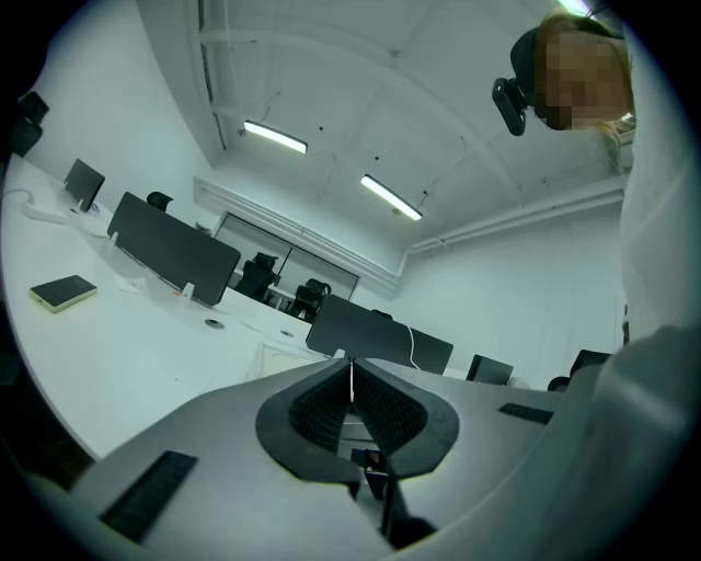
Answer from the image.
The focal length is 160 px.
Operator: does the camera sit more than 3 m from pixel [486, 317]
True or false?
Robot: false
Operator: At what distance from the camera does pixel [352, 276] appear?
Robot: 4.04 m
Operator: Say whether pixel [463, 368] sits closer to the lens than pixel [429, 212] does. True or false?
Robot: true
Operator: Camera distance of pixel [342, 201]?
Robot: 3.54 m
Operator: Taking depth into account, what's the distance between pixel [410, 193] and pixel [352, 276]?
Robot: 2.26 m
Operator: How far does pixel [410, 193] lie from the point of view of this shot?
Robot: 2.81 m
